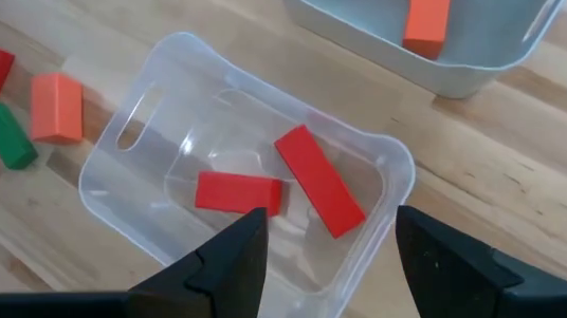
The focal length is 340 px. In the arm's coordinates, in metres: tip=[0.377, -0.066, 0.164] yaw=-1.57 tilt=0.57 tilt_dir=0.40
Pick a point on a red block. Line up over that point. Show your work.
Red block: at (343, 214)
Going straight down, the gripper lands at: (366, 217)
Offset right in the image ≈ -0.017 m
Offset up in the image ≈ 0.002 m
Image right, in the arm's axes = (cos(yaw), sin(yaw)) = (cos(-1.57), sin(-1.57)) = (0.001, -1.000)
Image up, in the arm's axes = (-sin(yaw), cos(yaw)) = (1.000, 0.001)
Move = offset right × image right + offset up × image up = -0.017 × (0.001, -1.000) + 0.002 × (1.000, 0.001) = (0.002, 0.017) m
Target = tip + move = (0.377, -0.066) + (0.002, 0.017) = (0.379, -0.049) m
Length of the move = √(0.002² + 0.017²) = 0.017 m
Lined up already (within 0.02 m)? 0.017 < 0.02, so yes
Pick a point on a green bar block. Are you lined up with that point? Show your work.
Green bar block: at (16, 150)
Going straight down, the gripper lands at: (366, 217)
Offset right in the image ≈ -0.332 m
Offset up in the image ≈ 0.063 m
Image right, in the arm's axes = (cos(yaw), sin(yaw)) = (cos(-1.57), sin(-1.57)) = (0.001, -1.000)
Image up, in the arm's axes = (-sin(yaw), cos(yaw)) = (1.000, 0.001)
Move = offset right × image right + offset up × image up = -0.332 × (0.001, -1.000) + 0.063 × (1.000, 0.001) = (0.063, 0.332) m
Target = tip + move = (0.377, -0.066) + (0.063, 0.332) = (0.440, 0.266) m
Length of the move = √(0.063² + 0.332²) = 0.338 m
Lined up (within 0.02 m)? 0.338 ≥ 0.02, so no
